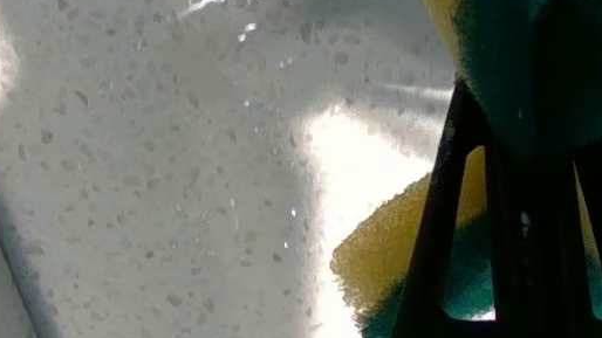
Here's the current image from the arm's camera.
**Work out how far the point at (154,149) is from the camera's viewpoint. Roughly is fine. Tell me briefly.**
Along the camera's viewing axis, the point at (154,149) is 22 cm out.

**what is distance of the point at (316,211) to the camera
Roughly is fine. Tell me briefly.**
The depth of the point at (316,211) is 23 cm.

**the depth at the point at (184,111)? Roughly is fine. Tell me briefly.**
The range from the camera to the point at (184,111) is 22 cm.

